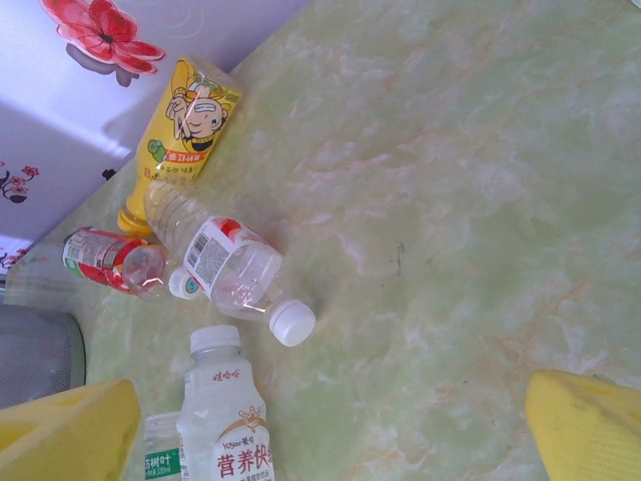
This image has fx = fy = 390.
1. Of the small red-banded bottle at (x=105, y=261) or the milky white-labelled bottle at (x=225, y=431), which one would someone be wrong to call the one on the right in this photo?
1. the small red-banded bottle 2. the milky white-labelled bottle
1. the small red-banded bottle
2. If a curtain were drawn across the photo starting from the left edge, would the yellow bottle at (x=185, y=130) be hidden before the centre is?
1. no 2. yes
2. yes
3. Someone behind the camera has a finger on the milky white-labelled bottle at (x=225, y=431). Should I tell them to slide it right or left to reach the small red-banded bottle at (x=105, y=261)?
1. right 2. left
2. left
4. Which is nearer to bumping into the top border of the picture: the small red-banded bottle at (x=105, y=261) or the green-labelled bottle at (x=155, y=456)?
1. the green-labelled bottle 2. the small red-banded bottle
2. the small red-banded bottle
